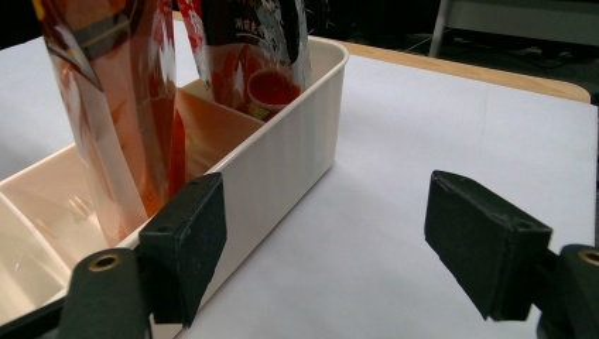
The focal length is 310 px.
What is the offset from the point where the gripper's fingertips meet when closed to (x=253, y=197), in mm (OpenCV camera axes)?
(-33, 8, 50)

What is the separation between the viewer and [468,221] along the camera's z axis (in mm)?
77

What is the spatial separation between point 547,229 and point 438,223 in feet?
0.10

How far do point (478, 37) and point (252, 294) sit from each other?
2127 mm

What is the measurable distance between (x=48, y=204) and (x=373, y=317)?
221mm

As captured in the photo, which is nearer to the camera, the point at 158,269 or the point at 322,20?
the point at 158,269

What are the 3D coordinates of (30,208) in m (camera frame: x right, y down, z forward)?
(-0.174, 0.025, 0.198)

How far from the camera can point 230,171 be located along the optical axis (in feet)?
0.45

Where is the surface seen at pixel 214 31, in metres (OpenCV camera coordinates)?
(-0.057, -0.093, 0.206)

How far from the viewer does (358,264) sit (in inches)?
7.49

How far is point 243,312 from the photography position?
0.17 meters

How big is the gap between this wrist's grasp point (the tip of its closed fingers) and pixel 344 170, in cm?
14.0

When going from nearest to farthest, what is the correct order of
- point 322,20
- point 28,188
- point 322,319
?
point 322,319 < point 28,188 < point 322,20

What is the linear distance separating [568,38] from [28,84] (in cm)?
177.5

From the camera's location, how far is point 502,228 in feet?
0.22

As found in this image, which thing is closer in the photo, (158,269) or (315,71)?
(158,269)

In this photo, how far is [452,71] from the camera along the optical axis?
1.255ft

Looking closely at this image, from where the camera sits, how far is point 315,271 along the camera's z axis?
0.19 m

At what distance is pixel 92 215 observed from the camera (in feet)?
0.74

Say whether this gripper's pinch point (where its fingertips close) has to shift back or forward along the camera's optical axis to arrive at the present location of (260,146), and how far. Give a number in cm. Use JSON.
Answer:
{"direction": "forward", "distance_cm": 3.5}

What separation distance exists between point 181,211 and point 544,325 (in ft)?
0.27

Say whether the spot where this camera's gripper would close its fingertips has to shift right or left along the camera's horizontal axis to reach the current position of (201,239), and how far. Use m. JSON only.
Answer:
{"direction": "left", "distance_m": 0.033}

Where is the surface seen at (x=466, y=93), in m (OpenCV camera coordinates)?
(0.174, -0.078, 0.316)

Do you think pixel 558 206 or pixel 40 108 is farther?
pixel 40 108

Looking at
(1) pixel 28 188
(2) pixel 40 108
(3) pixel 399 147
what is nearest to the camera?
(1) pixel 28 188

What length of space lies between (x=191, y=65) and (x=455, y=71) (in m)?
0.34

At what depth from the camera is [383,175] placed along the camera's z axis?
242 mm
